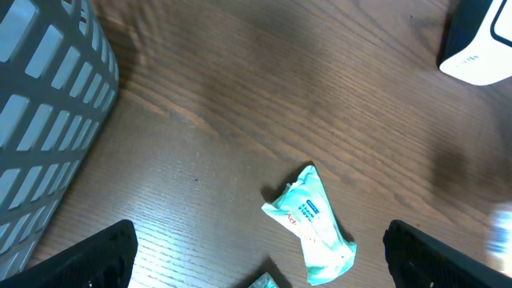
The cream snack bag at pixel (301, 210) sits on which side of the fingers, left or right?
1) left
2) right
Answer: 2) right
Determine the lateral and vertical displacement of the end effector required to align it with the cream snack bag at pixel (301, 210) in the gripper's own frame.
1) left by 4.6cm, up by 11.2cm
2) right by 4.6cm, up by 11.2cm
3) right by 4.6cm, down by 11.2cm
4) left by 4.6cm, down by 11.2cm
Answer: 3) right by 4.6cm, down by 11.2cm
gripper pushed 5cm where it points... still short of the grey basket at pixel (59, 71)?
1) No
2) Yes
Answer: 2) Yes
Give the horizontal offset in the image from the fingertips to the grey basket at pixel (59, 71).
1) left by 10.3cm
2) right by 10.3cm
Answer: 1) left by 10.3cm
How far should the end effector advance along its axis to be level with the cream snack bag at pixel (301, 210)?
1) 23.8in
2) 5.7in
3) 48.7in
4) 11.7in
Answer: 2) 5.7in
